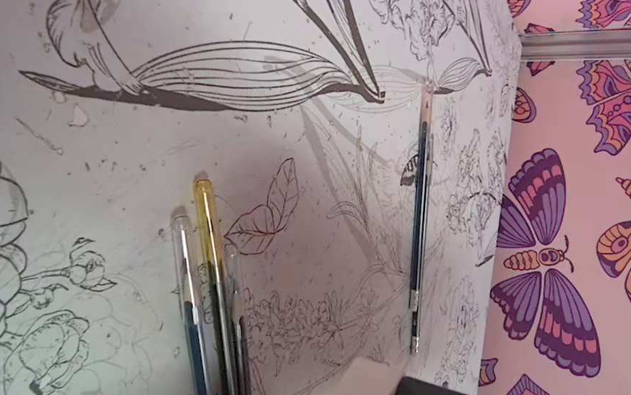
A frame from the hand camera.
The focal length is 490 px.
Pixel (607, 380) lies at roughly 69.1 centimeters from the camera.
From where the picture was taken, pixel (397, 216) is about 43.1 centimeters away.
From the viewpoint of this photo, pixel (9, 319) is 17.3 centimeters away.
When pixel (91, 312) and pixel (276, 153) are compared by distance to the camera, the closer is pixel (91, 312).
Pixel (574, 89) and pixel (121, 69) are 80.0 centimeters apart.
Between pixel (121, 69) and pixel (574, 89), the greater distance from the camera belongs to pixel (574, 89).
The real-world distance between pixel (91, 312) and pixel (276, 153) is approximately 12.4 centimeters.
